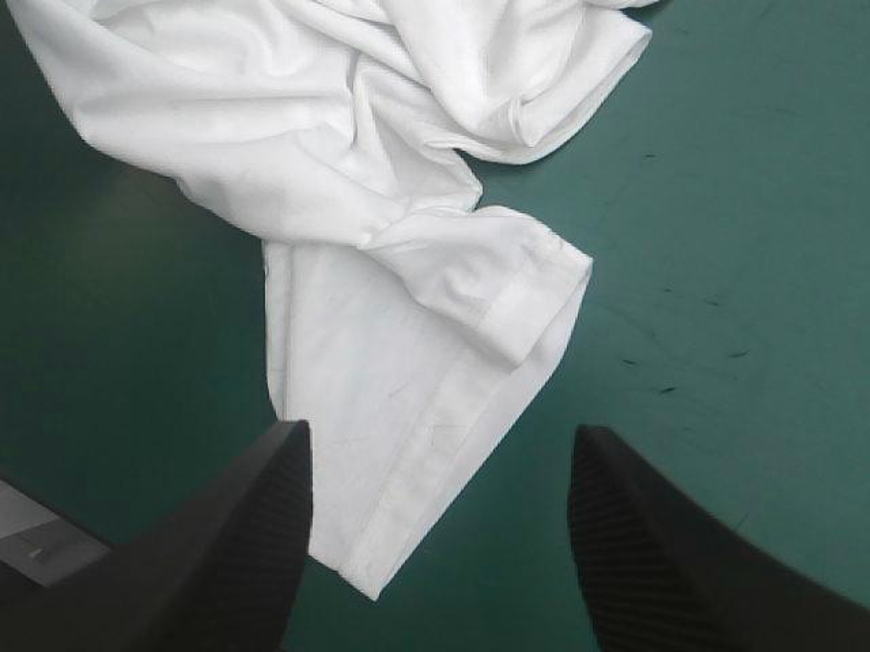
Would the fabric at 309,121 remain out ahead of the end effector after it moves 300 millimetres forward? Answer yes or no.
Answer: no
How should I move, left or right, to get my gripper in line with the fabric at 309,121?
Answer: left
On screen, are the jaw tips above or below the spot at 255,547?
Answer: above
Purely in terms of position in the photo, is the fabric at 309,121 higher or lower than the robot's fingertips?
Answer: higher
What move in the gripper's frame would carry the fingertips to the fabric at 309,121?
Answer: left by 58 millimetres, up by 39 millimetres and forward by 206 millimetres
